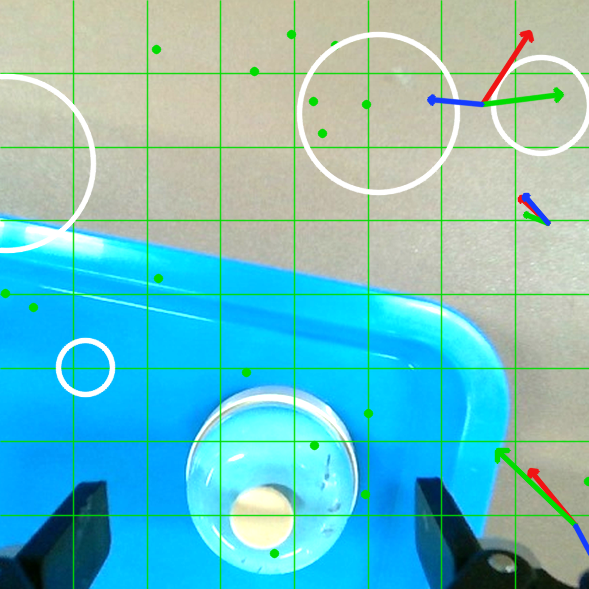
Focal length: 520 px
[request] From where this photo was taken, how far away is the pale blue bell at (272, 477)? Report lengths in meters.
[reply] Its depth is about 0.166 m.
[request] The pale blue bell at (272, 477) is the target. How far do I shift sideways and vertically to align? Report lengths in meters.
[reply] Approximately 0.004 m to the right and 0.002 m up.
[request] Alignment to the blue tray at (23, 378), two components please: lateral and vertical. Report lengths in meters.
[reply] 0.098 m to the left and 0.023 m up in the tool frame.
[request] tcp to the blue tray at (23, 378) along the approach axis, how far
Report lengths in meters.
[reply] 0.047 m from the fingertips.
